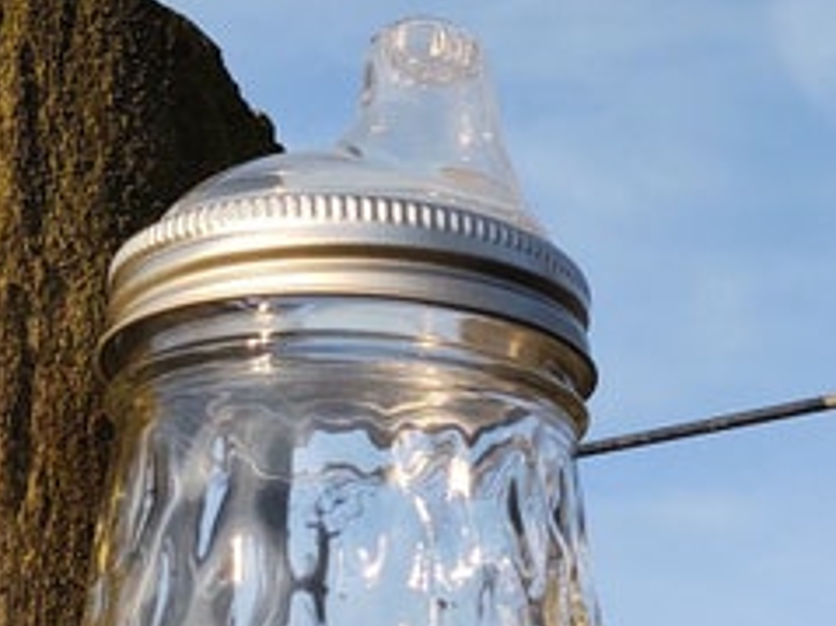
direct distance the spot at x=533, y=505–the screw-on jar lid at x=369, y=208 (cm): 4.7
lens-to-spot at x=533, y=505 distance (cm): 47.1
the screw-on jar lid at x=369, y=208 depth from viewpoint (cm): 45.6
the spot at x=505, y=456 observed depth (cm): 46.9
